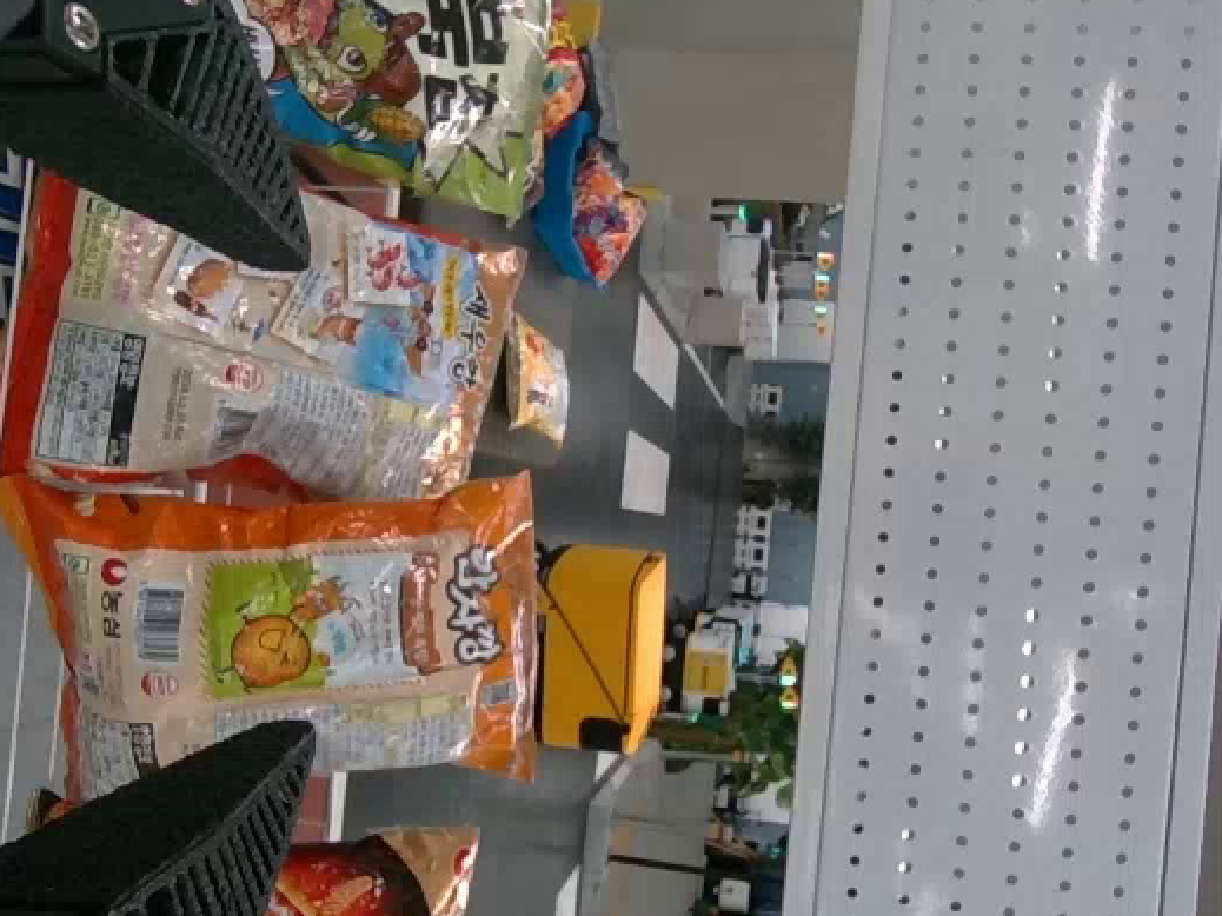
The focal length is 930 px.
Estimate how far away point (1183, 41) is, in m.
0.445
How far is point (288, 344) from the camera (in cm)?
42.7
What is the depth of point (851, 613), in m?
0.455
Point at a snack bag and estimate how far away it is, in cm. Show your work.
Location: (375, 625)
Endpoints: (60, 638), (533, 635)
Span in the image = √((533 − 60)² + (638 − 635)²) = 473 px
Physical span ≈ 20.7 cm
Distance from the camera = focal length × physical span ÷ span in the image = 930 × 20.7 ÷ 473 = 40.7 cm
